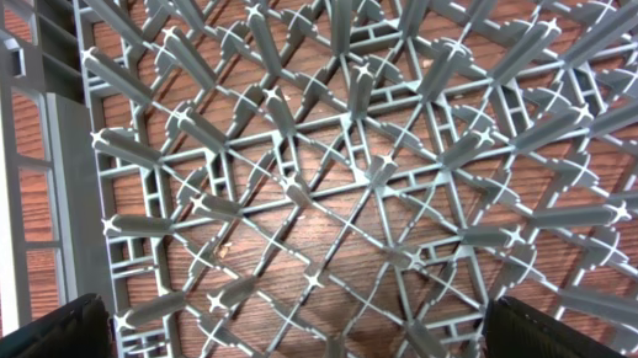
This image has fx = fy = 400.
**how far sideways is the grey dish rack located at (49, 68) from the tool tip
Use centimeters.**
Left by 18.0cm

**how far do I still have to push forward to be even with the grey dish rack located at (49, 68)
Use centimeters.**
22.0cm

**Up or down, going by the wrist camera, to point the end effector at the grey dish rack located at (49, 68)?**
Up

